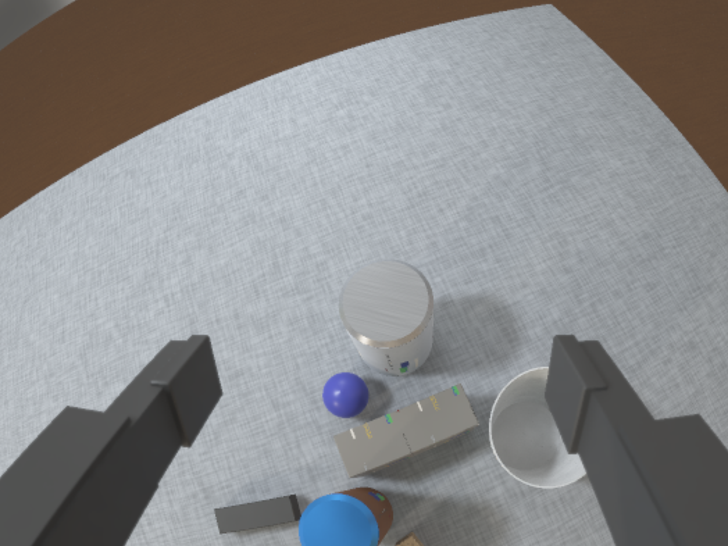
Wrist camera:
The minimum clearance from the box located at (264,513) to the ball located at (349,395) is 8.6 cm.
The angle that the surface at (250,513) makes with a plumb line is 90 deg.
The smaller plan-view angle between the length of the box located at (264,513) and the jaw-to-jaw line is 16 deg.
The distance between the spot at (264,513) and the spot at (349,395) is 13.9 cm.
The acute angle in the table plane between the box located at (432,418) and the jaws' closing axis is 23 deg.
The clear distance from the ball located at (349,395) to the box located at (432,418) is 1.6 cm.
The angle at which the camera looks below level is 64 deg.
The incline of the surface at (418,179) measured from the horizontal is 0 deg.
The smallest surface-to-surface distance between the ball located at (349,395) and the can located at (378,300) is 1.5 cm.
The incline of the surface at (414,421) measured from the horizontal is 0 deg.
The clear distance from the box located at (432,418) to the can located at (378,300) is 3.7 cm.
